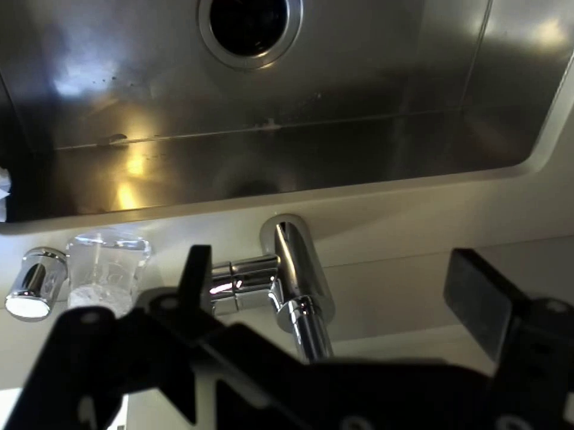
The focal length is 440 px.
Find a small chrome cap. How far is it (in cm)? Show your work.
Location: (37, 286)
Edges: (22, 320), (54, 249)
Apparent size = √((54 - 22)² + (320 - 249)²) = 78 px
Real size ≈ 7.2 cm
Distance from the camera = focal length · real size / apparent size = 440 · 7.2 / 78 = 40.6 cm
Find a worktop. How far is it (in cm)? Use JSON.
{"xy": [571, 197], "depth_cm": 49.5}
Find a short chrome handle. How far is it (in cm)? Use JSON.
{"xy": [252, 277], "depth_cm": 39.7}
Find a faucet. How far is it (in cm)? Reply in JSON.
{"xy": [299, 275], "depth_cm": 39.3}
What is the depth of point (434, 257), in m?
0.515
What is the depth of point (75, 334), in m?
0.101
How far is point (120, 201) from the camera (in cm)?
48.0
